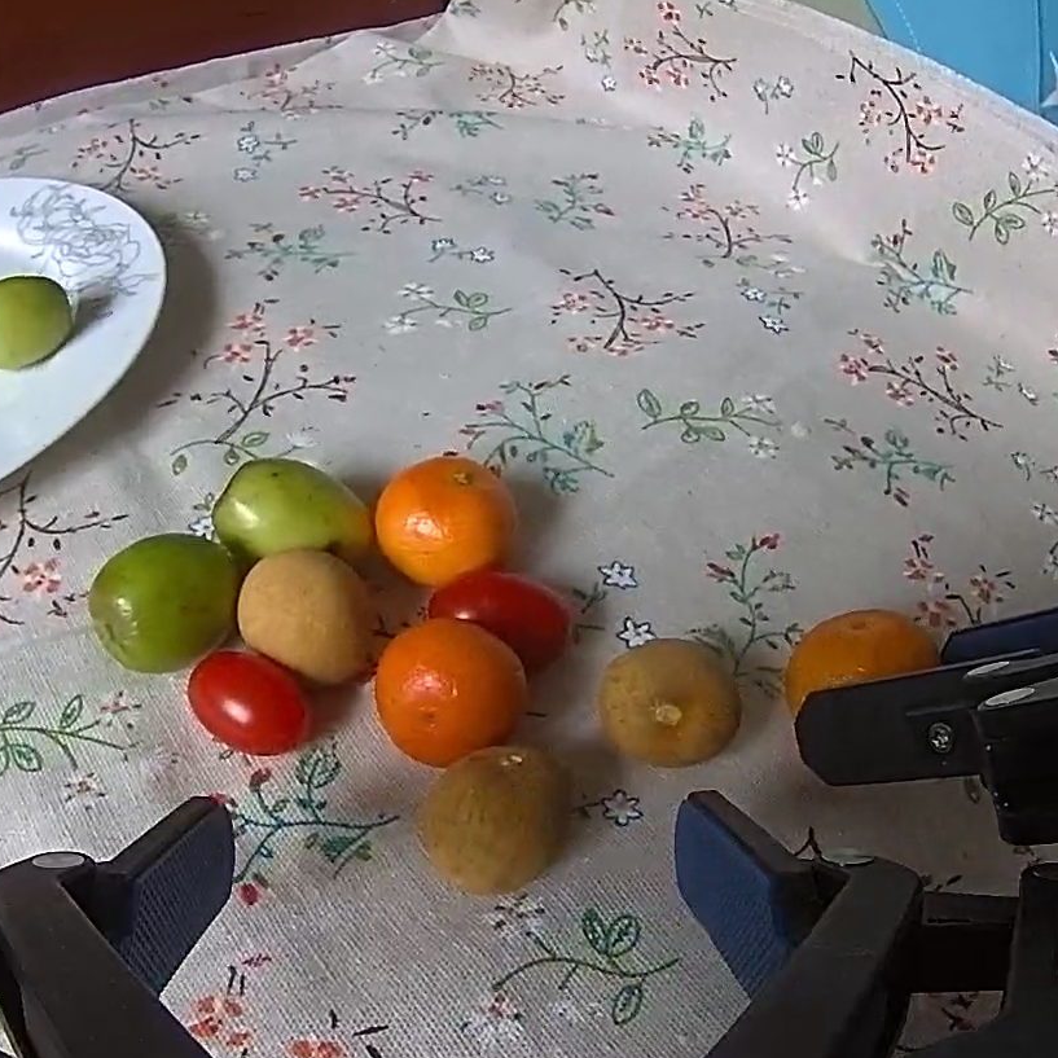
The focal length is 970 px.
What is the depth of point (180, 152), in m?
0.37
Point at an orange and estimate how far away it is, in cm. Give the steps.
Position in the image: (448, 681)
Opposite edges: (378, 717), (518, 659)
Apparent size = sqrt((518 - 378)^2 + (717 - 659)^2) = 152 px
Real size ≈ 3.0 cm
Depth = focal length * real size / apparent size = 970 * 3.0 / 152 = 19.1 cm
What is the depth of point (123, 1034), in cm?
6.6
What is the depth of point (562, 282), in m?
0.32
